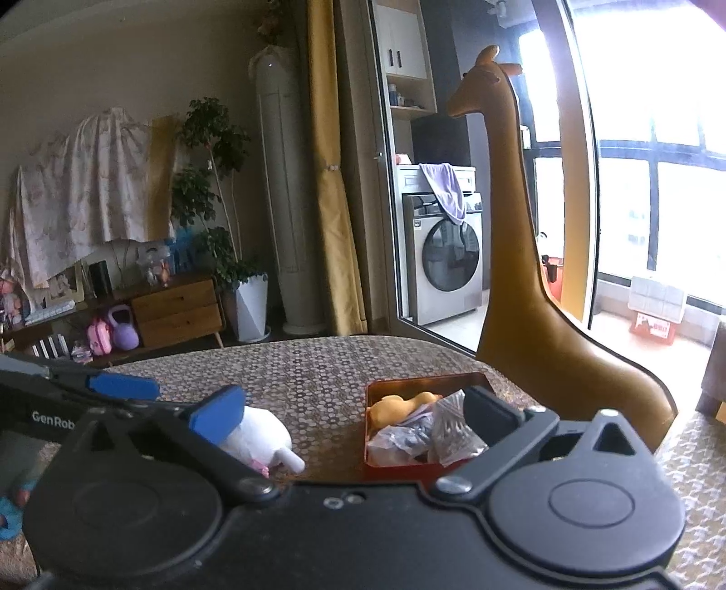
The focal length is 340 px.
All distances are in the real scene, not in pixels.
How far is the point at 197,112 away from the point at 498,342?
1813mm

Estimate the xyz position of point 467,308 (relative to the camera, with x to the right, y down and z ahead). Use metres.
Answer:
(0.744, -0.004, 2.199)

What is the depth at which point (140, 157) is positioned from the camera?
154.8 cm

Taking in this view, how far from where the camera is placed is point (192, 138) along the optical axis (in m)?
1.561

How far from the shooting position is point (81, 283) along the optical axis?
5.203 feet

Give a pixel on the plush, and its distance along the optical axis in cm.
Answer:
[259,436], 37.1 cm

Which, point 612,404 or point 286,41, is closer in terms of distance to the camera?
point 612,404

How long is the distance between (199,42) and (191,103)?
2.100ft

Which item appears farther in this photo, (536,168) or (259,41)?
(536,168)

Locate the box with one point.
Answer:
(372,454)

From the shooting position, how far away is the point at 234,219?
186.2 cm

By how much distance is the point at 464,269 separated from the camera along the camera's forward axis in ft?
6.928

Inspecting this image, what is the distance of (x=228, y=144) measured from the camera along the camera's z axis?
1654 mm

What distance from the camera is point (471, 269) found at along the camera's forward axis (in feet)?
7.025

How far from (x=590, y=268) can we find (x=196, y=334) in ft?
6.134

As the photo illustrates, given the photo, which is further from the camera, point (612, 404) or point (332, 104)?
point (332, 104)

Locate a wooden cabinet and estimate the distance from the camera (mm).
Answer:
[177, 309], 1678 mm

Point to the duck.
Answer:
(399, 406)

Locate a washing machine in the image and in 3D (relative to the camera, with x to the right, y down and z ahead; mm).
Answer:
[445,259], at (544, -308, 2017)

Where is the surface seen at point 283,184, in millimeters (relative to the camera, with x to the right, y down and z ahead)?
(-405, -683, 1734)

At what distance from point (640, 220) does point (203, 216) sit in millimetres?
2825

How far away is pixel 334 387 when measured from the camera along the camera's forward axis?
58.7cm
